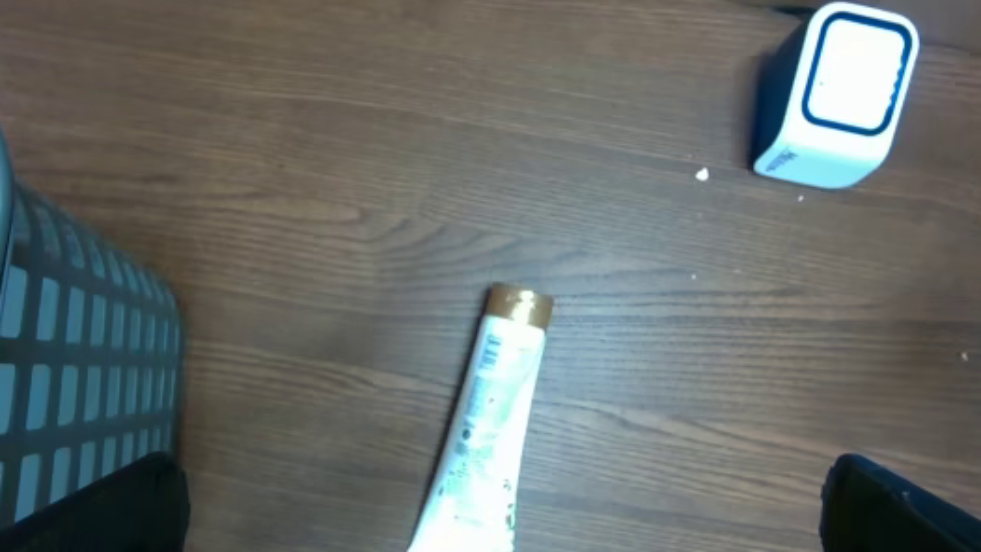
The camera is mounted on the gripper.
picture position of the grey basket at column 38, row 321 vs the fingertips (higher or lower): higher
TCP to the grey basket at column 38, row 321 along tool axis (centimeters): 13.7
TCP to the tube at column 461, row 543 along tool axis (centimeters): 23.3
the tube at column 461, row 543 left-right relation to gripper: left
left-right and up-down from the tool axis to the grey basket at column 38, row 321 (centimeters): 18.3 to the left, 5.1 down
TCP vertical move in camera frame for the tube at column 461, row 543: down
